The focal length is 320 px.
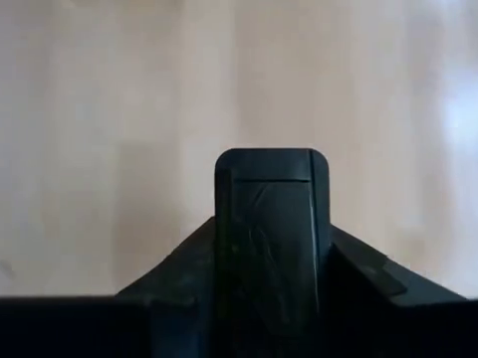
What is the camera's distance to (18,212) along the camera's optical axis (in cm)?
20.5

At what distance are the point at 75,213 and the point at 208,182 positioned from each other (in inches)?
3.75

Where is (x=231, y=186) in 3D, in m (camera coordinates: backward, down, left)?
(-0.084, 0.002, 0.002)

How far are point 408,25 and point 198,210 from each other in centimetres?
29.0

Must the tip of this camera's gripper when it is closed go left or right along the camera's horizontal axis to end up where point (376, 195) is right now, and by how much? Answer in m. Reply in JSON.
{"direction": "right", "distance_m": 0.117}

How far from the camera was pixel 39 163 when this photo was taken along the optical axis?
21.3 cm

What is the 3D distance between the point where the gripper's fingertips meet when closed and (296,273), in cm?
3.3

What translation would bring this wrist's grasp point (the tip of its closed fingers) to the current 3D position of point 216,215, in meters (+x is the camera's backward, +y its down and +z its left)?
(0.025, -0.009, 0.015)

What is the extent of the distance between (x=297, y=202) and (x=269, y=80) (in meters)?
0.213

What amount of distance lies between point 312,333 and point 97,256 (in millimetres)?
184

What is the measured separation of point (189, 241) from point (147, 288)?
2.4 cm

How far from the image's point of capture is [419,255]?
0.995ft

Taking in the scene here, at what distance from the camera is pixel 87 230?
21.7cm

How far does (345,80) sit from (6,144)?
10.88 inches

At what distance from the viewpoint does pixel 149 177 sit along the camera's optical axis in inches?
9.22

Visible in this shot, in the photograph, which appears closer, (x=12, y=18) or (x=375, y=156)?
(x=12, y=18)

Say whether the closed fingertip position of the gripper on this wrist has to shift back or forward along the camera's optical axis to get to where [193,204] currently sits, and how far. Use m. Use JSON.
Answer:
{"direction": "forward", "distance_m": 0.133}

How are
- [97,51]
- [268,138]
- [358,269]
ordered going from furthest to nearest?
1. [268,138]
2. [97,51]
3. [358,269]

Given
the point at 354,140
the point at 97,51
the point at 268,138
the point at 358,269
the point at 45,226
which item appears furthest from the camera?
the point at 354,140

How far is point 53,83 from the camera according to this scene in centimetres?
22.1

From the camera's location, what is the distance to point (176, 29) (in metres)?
0.255

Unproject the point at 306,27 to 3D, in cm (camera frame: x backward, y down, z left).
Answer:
(-29.4, -13.8, -6.1)

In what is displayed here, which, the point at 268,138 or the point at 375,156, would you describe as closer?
the point at 268,138

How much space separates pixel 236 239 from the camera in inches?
3.13

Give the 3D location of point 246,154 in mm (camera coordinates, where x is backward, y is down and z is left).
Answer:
(-87, -6, -2)

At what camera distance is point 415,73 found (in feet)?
1.082
